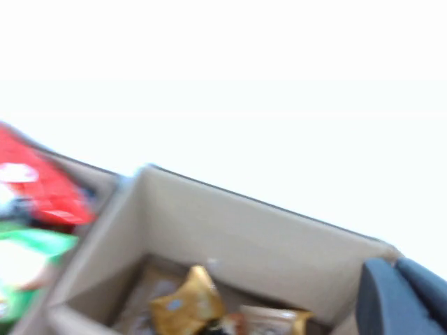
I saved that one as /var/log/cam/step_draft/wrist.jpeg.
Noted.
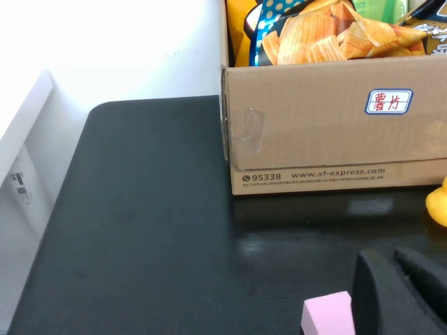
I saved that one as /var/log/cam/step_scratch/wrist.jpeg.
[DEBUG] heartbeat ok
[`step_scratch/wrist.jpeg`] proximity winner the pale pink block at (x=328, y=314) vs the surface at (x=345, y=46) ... the pale pink block at (x=328, y=314)
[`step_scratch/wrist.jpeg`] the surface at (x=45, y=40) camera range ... 59.8 centimetres
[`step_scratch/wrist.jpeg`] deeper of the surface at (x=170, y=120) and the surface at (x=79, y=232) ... the surface at (x=170, y=120)
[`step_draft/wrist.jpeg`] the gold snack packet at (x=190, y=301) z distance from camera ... 48.2 centimetres
